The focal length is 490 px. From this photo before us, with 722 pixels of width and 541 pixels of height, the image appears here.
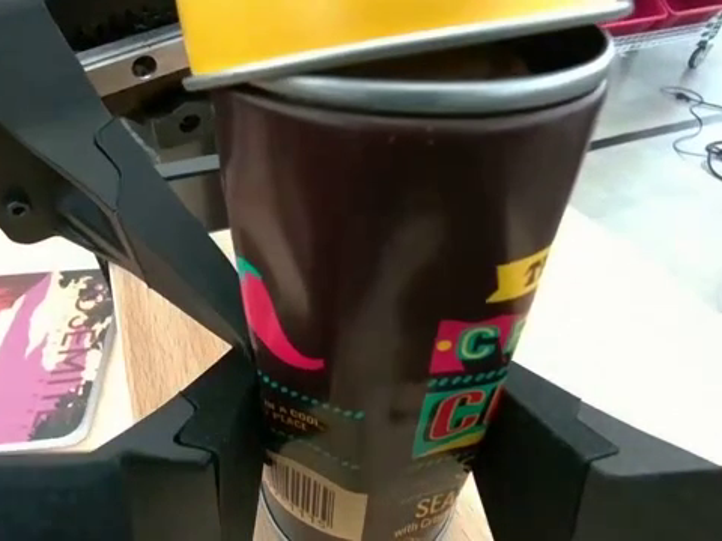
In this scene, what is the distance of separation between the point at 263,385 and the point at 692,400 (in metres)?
0.136

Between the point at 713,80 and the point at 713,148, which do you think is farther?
the point at 713,80

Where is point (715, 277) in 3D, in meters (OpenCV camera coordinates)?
(1.137, 0.022, 1.658)

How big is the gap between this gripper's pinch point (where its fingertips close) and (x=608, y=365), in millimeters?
91

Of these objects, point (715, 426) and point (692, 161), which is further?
point (692, 161)

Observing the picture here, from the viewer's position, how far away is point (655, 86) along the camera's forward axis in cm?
286.9

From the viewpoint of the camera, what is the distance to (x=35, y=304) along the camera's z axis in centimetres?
34.5

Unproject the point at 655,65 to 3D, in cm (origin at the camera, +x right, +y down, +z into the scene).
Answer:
(177.9, -125.1, 310.6)

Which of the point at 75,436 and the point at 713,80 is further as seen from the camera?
the point at 713,80

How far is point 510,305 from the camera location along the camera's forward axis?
0.065 metres

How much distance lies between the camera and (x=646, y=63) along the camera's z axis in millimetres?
3124

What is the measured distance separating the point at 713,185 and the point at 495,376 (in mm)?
2496

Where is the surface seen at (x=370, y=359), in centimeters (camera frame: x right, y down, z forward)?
(0.1, 1.2, 6.6)

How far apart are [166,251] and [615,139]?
2.664m

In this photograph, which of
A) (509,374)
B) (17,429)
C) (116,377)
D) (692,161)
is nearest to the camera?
(509,374)

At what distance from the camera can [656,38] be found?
2832mm

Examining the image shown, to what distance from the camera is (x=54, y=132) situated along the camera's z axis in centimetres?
8.3

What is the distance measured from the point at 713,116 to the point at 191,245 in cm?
320.4

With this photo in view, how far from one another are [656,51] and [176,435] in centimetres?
400.8

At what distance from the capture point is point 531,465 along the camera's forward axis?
2.90 inches

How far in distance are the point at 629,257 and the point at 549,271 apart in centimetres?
3.6

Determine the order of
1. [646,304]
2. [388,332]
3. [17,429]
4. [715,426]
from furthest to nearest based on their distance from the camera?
[17,429], [646,304], [715,426], [388,332]

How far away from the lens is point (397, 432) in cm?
7.4

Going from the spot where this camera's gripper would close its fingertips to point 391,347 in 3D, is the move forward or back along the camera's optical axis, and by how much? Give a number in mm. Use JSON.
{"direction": "back", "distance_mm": 45}

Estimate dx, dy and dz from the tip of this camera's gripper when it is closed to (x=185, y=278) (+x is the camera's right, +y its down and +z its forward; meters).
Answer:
(-0.035, -0.018, -0.020)

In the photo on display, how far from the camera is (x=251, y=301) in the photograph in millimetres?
70

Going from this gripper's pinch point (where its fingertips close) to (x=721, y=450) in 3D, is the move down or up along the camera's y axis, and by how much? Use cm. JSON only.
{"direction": "down", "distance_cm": 3.0}
